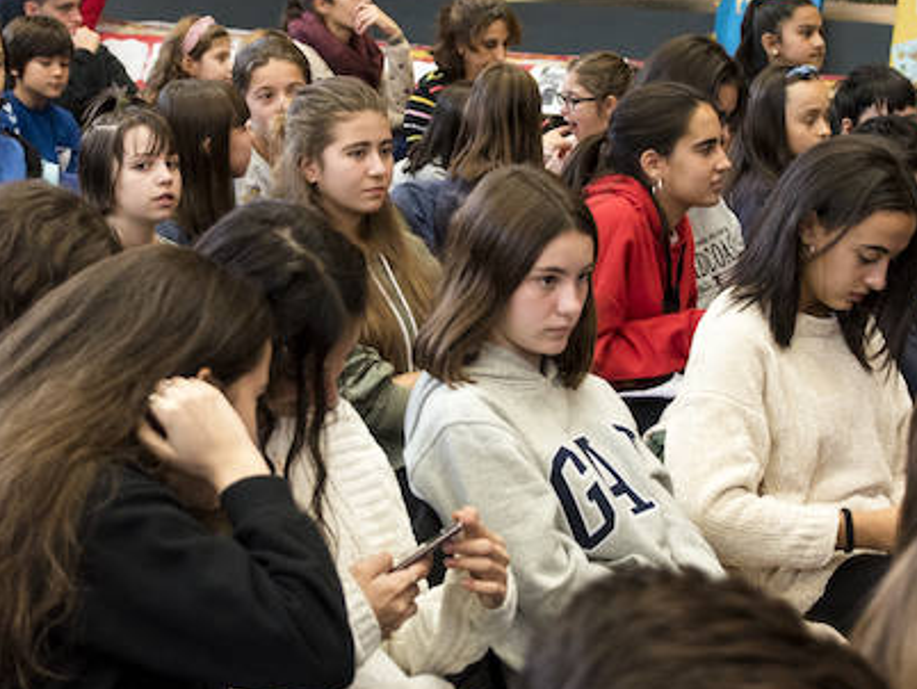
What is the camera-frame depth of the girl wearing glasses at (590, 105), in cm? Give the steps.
Opposite edges: (618, 55), (547, 167)
Real size across the line of sight: about 39.3 cm
Apparent size = sqrt((618 - 547)^2 + (167 - 55)^2) = 133 px
Focal length: about 1870 px
Depth = focal length * real size / apparent size = 1870 * 39.3 / 133 = 552.6 cm
